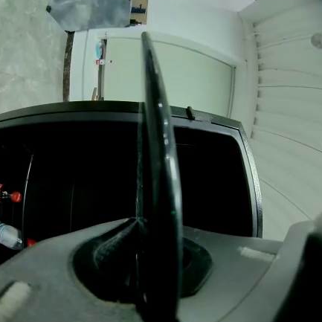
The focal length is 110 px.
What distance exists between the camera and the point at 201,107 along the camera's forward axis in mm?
1665

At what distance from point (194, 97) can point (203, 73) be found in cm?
41.1

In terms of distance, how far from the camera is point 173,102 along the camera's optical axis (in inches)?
60.15

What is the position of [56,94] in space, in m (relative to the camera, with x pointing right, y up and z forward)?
(-1.104, 0.766, 0.794)

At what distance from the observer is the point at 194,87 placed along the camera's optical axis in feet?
4.992

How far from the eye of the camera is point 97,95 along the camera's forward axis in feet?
3.991

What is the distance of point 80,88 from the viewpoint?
95.3 centimetres

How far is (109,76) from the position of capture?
117.9 cm

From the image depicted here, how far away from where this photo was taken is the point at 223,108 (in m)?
1.765

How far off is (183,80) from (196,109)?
1.527 feet

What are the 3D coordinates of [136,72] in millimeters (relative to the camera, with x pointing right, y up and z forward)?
(-270, 1183, 1252)

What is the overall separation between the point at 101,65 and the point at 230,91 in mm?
2037

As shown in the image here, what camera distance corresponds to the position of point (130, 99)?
137.6 centimetres

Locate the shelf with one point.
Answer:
(105, 166)
